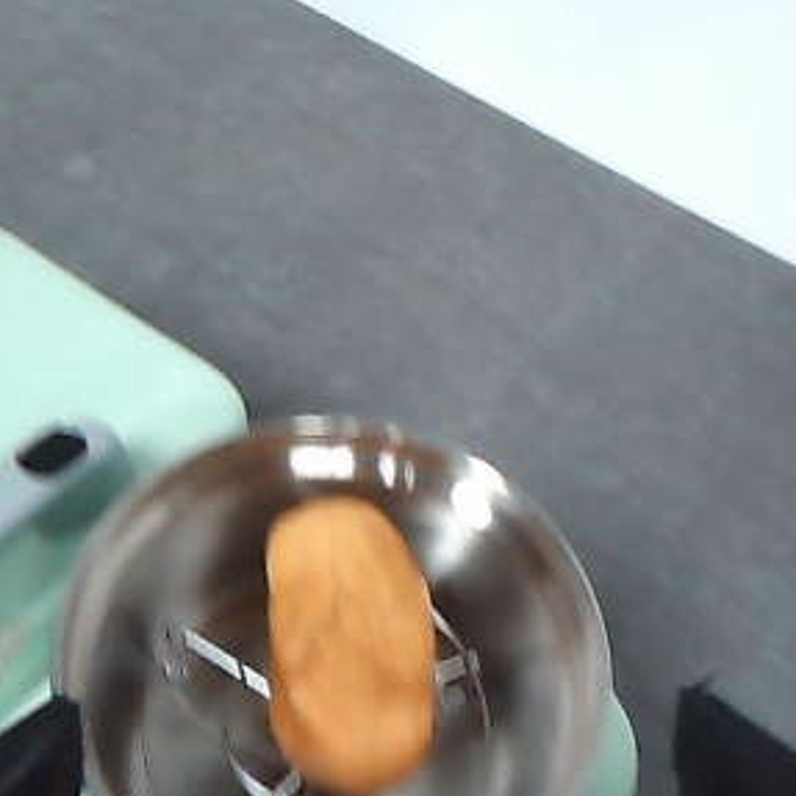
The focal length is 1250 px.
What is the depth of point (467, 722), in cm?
38.0
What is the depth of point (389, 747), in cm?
34.3
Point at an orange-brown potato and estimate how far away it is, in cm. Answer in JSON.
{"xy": [348, 617], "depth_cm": 35.5}
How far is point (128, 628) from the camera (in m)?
0.356
